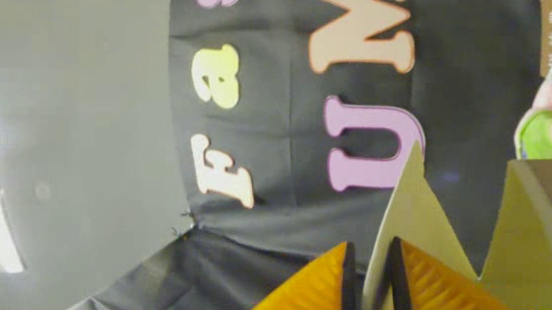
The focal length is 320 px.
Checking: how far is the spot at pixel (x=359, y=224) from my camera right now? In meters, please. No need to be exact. 1.06
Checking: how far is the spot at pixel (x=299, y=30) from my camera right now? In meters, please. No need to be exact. 0.92
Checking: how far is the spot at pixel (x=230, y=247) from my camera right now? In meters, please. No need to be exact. 1.40
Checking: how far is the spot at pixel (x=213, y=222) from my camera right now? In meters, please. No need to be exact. 1.53
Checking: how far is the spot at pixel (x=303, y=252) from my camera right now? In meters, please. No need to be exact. 1.26
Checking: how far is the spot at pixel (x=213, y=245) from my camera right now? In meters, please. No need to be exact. 1.43
